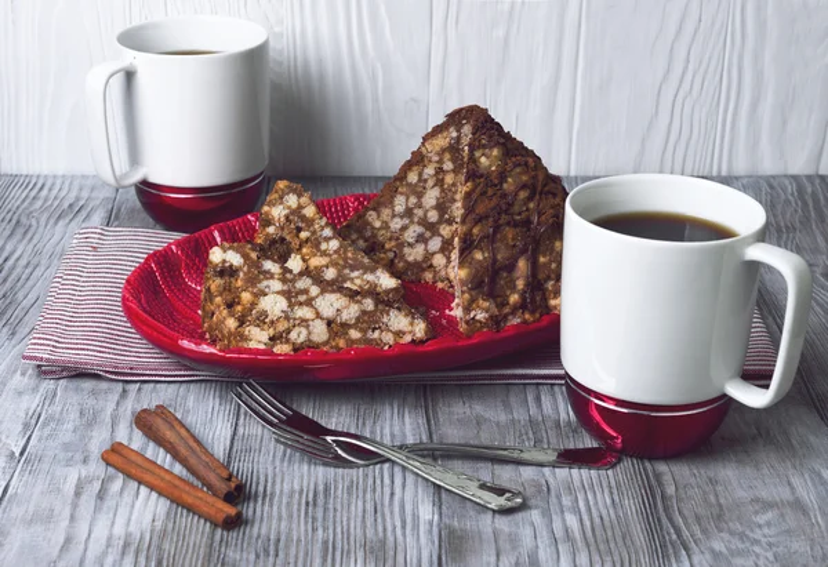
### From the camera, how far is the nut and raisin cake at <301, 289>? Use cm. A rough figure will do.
78 cm from the camera.

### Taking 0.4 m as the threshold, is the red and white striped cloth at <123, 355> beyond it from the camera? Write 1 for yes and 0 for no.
1

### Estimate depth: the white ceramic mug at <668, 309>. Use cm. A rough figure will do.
The depth is 68 cm.

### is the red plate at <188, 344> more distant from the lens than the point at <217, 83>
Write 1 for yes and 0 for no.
0

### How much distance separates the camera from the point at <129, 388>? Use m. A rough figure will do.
The depth is 0.78 m.

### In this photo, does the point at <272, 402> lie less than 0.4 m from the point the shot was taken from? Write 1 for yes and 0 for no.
0

